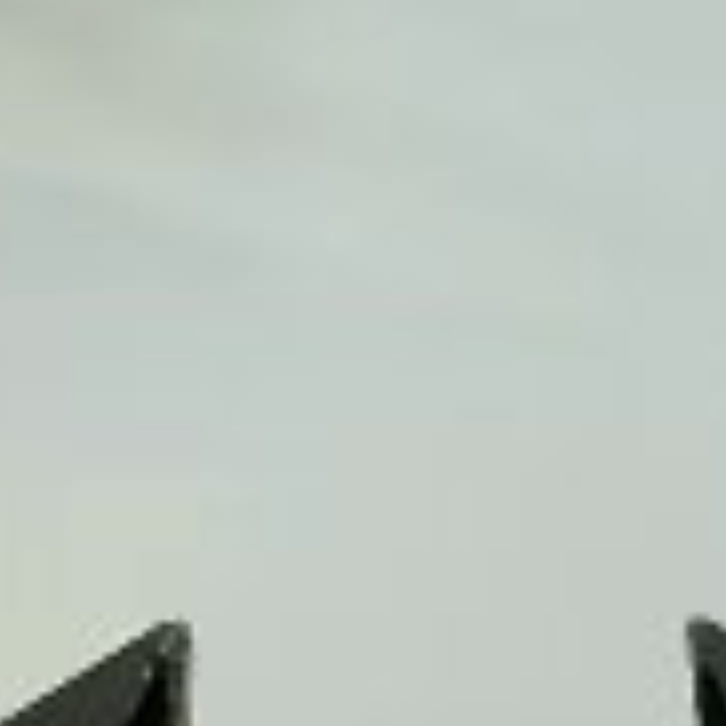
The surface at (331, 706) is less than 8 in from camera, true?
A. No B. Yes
A
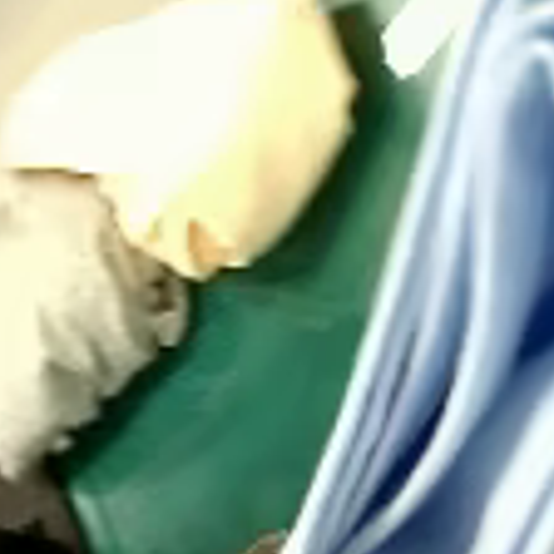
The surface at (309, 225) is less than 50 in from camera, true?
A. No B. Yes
B
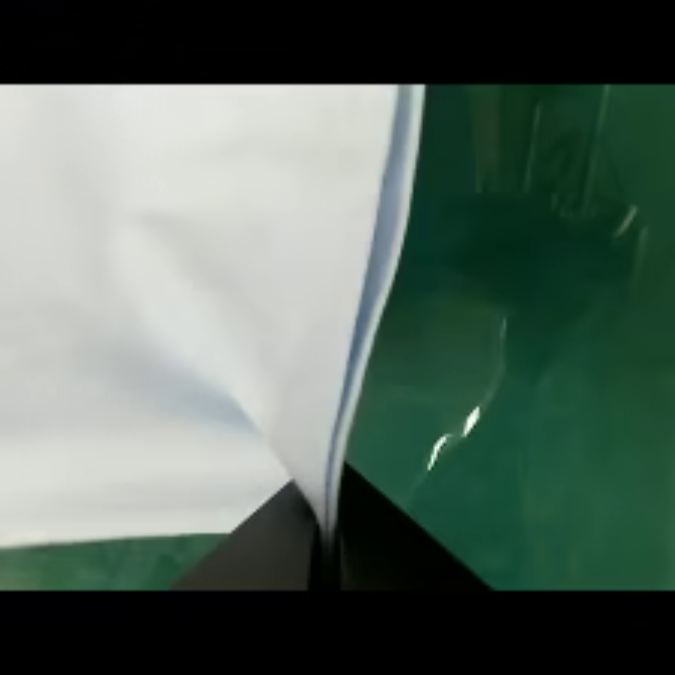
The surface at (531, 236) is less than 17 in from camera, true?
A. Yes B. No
A
